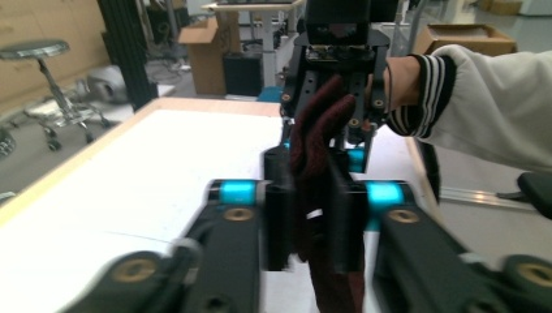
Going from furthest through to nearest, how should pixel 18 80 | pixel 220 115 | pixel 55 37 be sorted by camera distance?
pixel 55 37, pixel 18 80, pixel 220 115

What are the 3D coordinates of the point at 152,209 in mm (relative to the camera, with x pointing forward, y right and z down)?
(359, -157, 67)

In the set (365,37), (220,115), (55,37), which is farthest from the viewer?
(55,37)

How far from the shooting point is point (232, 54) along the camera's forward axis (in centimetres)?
226.7

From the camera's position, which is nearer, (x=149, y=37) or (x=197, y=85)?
(x=197, y=85)

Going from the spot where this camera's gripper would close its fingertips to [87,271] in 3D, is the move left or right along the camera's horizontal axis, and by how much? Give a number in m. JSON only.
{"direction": "left", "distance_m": 0.202}

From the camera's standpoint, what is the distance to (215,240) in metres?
0.062

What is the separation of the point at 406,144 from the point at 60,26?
3.256 metres

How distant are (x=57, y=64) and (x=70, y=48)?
0.689 feet

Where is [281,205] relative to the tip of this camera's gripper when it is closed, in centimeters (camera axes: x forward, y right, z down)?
(-3.1, -0.8, 0.7)

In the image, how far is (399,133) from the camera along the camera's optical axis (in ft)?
1.070

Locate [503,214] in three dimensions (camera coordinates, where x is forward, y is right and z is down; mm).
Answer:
(1303, 1055, 269)

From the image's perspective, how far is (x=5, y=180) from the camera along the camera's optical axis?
1.529m

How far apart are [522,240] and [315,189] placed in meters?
1.519

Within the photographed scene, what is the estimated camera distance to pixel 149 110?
0.667 m

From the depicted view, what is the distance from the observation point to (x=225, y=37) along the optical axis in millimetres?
2298

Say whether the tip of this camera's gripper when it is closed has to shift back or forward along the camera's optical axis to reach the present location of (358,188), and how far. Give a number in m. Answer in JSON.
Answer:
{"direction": "back", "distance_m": 0.033}

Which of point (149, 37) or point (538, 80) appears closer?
point (538, 80)

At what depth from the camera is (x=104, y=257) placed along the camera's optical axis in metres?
0.301

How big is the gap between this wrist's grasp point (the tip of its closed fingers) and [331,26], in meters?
0.132

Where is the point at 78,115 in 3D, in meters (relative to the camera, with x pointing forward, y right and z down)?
(1.913, -1.347, -0.281)

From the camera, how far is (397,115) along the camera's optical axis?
0.311 m

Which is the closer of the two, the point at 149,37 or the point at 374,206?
the point at 374,206

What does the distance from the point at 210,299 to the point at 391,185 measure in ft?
0.195

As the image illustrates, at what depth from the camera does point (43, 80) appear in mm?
2496

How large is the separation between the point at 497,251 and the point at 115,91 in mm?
2493

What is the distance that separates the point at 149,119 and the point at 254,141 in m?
0.242
